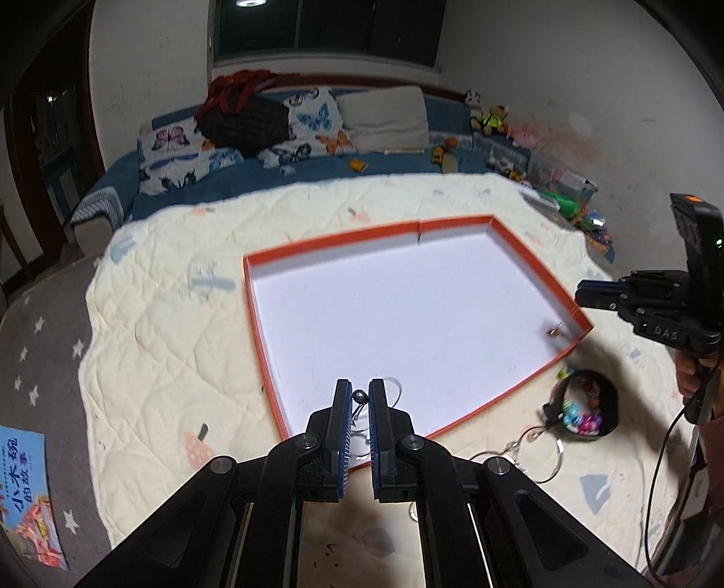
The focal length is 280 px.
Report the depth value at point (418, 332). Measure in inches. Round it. 9
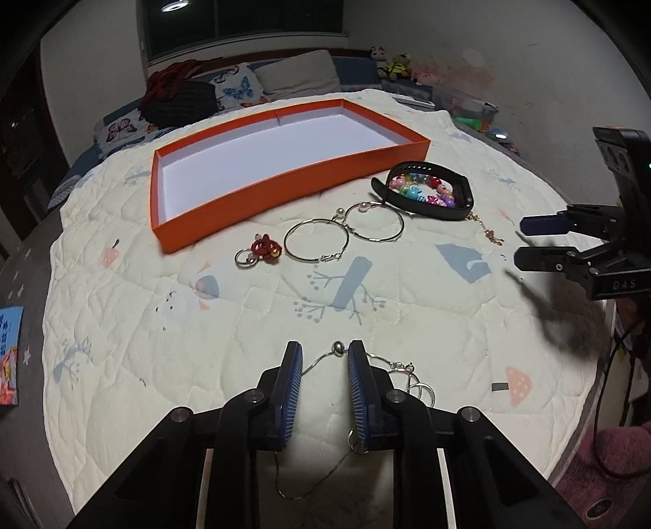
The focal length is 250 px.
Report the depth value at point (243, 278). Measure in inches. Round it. 7
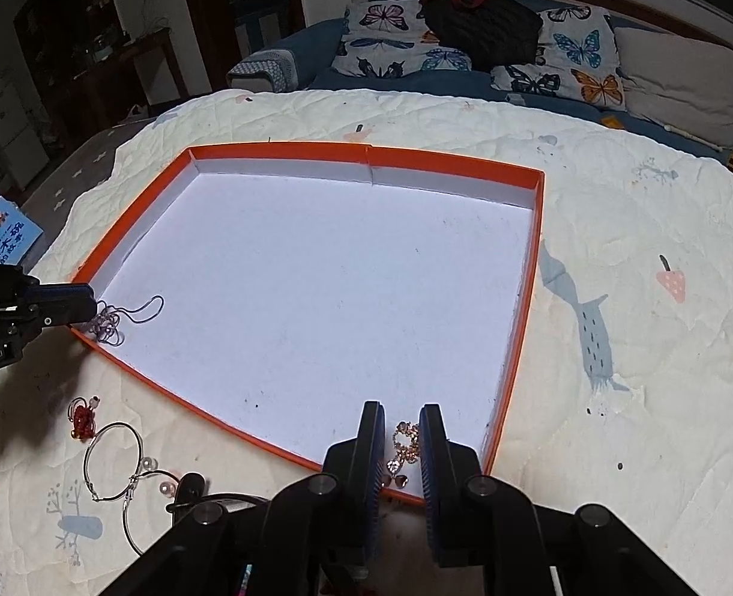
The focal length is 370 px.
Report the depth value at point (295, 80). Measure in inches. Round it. 47
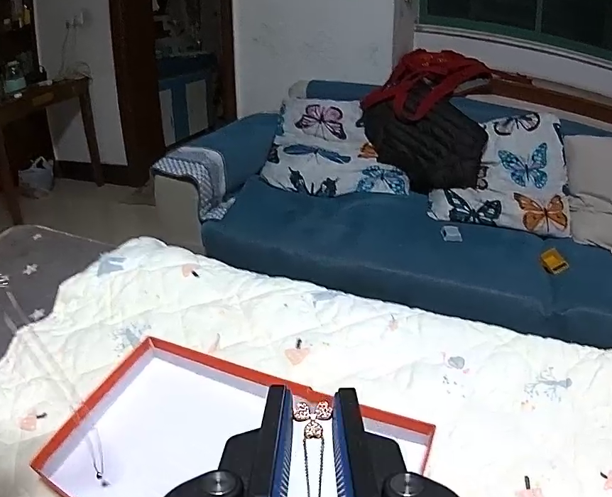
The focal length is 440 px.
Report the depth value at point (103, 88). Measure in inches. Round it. 96
